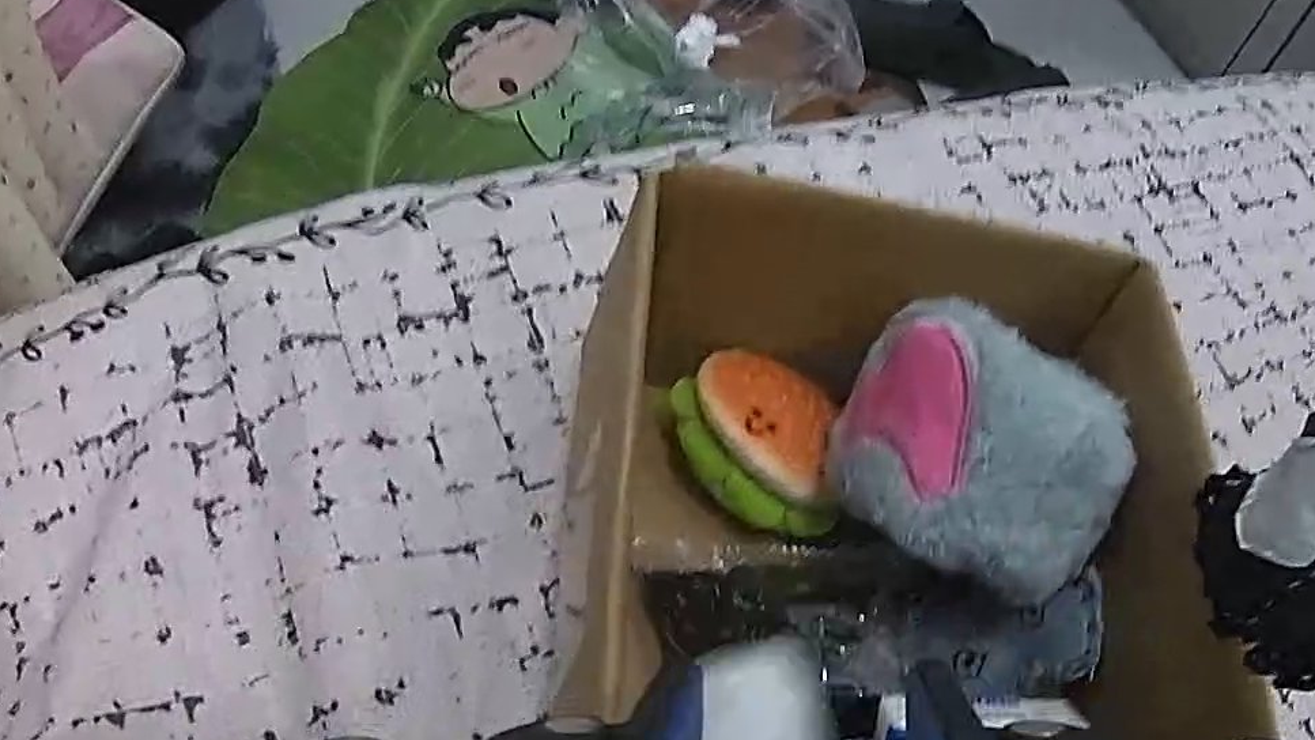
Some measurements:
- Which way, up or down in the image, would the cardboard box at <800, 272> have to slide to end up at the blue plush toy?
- down
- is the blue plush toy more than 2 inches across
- yes
